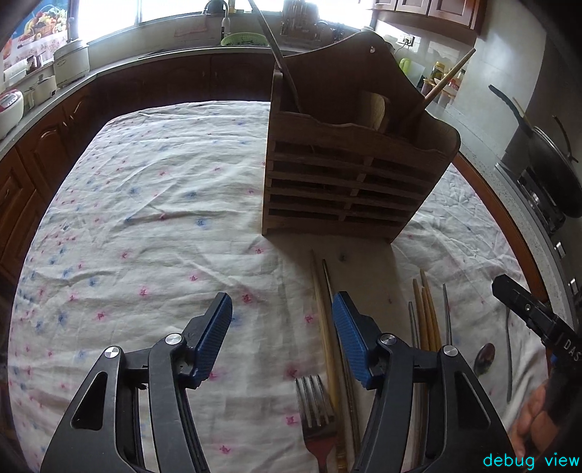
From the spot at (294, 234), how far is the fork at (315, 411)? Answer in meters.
0.153
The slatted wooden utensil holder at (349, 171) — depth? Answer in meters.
0.151
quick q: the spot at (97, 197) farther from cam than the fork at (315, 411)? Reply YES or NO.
YES
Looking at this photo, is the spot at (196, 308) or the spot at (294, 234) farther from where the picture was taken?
spot at (294, 234)
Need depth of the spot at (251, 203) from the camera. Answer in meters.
0.226
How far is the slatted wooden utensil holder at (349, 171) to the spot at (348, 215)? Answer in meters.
0.047
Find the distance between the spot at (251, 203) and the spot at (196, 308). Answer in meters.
0.118
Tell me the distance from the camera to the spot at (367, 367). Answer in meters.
0.067
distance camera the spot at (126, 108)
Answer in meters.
0.928
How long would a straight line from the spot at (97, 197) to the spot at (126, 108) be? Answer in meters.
1.226
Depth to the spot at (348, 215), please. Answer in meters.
0.188
